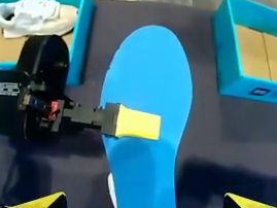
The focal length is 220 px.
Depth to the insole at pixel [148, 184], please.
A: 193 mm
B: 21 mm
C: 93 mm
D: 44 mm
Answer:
A
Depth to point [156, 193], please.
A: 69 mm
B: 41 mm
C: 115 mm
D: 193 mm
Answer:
D
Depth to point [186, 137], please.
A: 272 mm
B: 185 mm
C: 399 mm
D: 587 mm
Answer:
D
